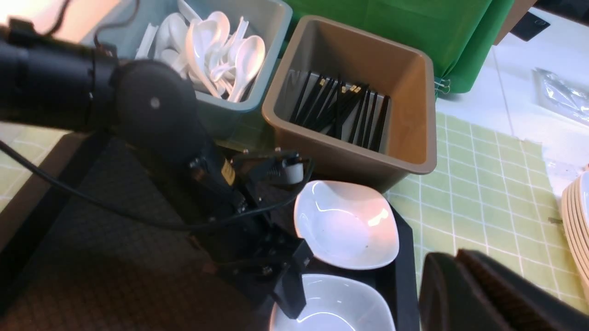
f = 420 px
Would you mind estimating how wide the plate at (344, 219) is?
around 0.125 m
